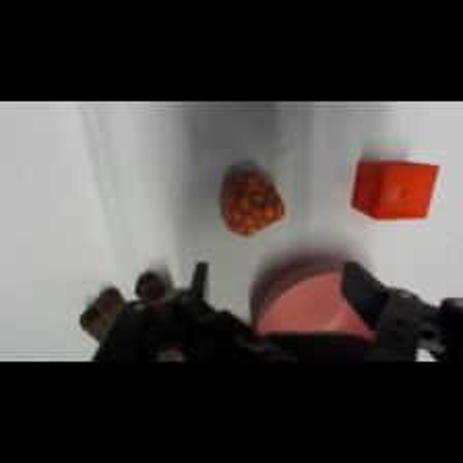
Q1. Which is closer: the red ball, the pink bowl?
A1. The red ball is the nearer one.

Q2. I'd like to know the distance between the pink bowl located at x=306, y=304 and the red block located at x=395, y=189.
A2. Just about 18.8cm.

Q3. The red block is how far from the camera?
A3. About 26.0cm.

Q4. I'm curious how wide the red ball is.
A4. I'd estimate 6.2cm.

